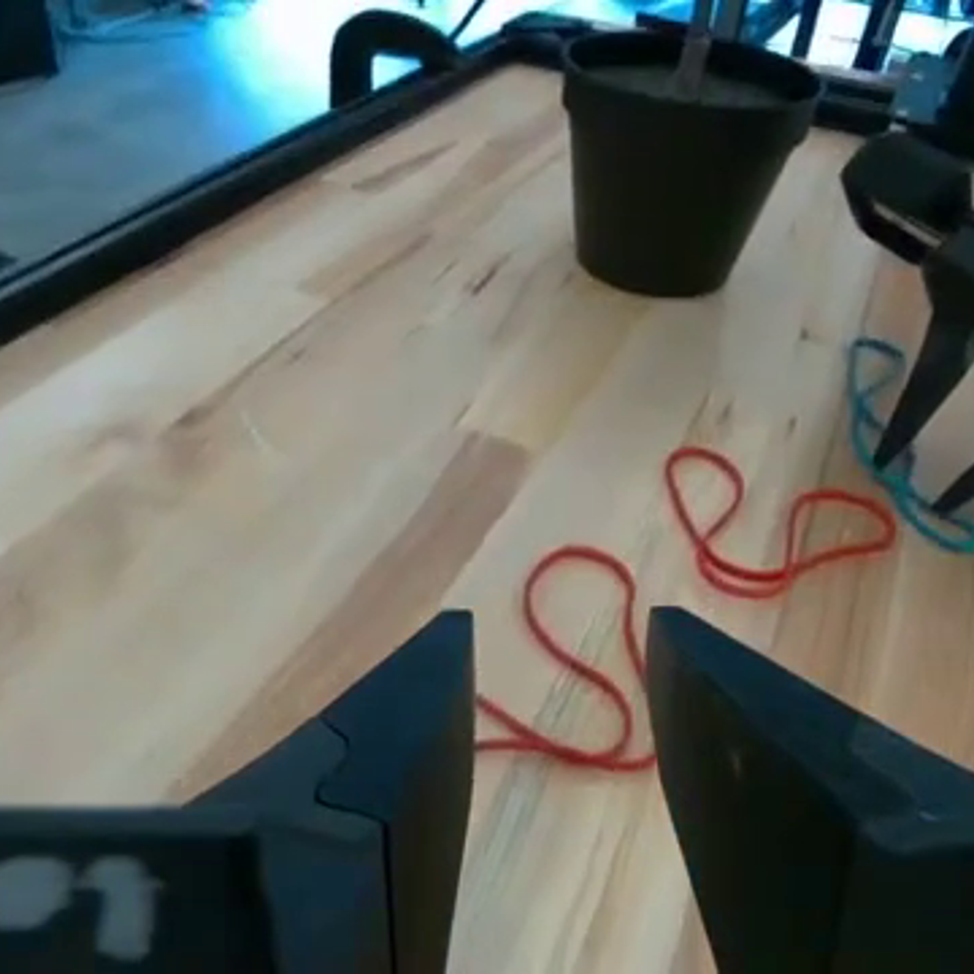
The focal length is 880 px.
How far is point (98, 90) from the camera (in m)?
3.04
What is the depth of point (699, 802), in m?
0.09
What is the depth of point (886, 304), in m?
0.45
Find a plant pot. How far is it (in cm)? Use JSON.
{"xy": [680, 158], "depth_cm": 38.5}
